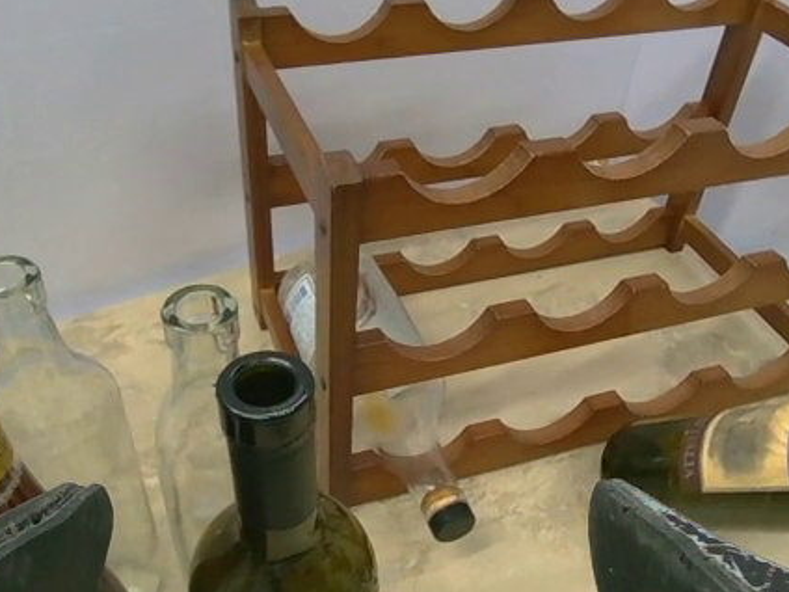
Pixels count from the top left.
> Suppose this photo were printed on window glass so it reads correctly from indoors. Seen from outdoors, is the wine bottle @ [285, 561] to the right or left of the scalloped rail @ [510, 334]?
right
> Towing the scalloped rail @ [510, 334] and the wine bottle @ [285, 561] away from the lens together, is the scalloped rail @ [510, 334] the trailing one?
no
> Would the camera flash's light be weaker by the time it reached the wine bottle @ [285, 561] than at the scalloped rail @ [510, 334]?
no
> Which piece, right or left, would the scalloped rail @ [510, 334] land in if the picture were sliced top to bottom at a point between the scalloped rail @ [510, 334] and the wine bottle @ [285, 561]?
right
